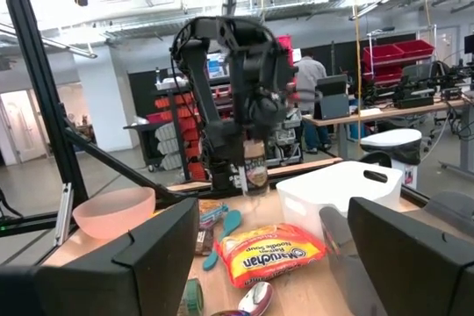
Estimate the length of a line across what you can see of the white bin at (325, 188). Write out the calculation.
Physical size ≈ 21.0 cm
Edges: (284, 216), (400, 178)
Apparent size = sqrt((400 - 284)^2 + (216 - 178)^2) = 122 px
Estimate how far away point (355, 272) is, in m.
0.292
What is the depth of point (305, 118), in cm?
249.7
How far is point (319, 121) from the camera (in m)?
2.314
